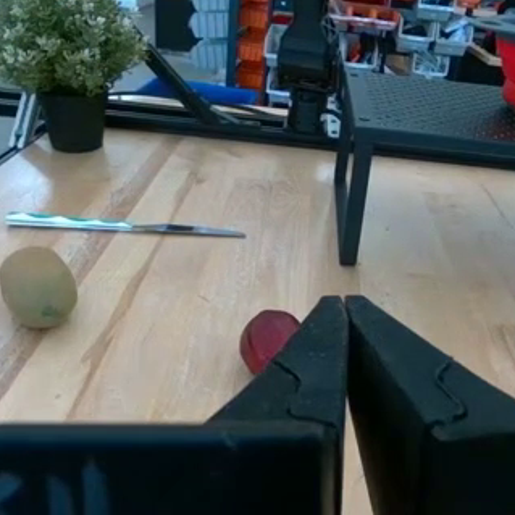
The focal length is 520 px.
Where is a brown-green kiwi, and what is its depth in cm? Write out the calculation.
Position in the image: (37, 281)
Endpoints: (19, 251), (56, 324)
Span in the image = √((56 − 19)² + (324 − 251)²) = 82 px
Physical span ≈ 6.0 cm
Distance from the camera = focal length × physical span / span in the image = 520 × 6.0 / 82 = 38.0 cm
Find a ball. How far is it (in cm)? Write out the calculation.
Position in the image: (272, 328)
Endpoints: (244, 359), (286, 312)
Span in the image = √((286 − 244)² + (359 − 312)²) = 63 px
Physical span ≈ 4.1 cm
Distance from the camera = focal length × physical span / span in the image = 520 × 4.1 / 63 = 33.8 cm
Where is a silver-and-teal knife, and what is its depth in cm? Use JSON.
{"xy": [20, 218], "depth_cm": 50.0}
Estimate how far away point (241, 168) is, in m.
0.678
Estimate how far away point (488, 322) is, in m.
0.437
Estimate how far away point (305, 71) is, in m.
0.703
